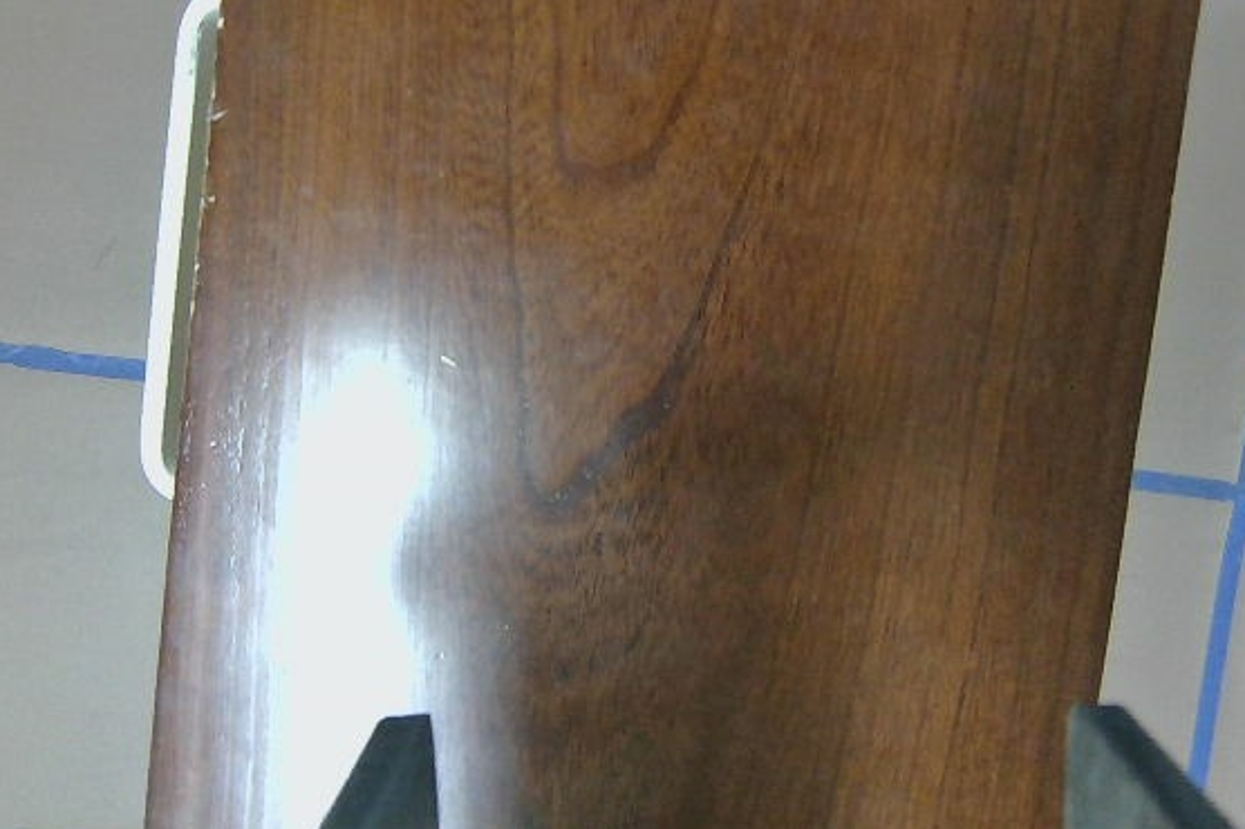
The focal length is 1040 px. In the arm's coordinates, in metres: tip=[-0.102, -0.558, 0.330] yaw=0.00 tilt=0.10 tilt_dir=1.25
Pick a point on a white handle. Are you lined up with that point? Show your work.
White handle: at (189, 81)
Going straight down, the gripper lands at: (699, 563)
Offset right in the picture ≈ -0.164 m
Offset up in the picture ≈ 0.151 m
Picture right, in the arm's axes = (cos(yaw), sin(yaw)) = (cos(0.00), sin(0.00)) = (1.000, 0.000)
Picture up, in the arm's axes = (-sin(yaw), cos(yaw)) = (0.000, 1.000)
Move = offset right * picture right + offset up * picture up = -0.164 * (1.000, 0.000) + 0.151 * (0.000, 1.000) = (-0.164, 0.151) m
Target = tip + move = (-0.102, -0.558) + (-0.164, 0.151) = (-0.266, -0.407) m
Length of the move = sqrt((-0.164)^2 + 0.151^2) = 0.223 m
Lined up (within 0.02 m)? 0.223 >= 0.02, so no
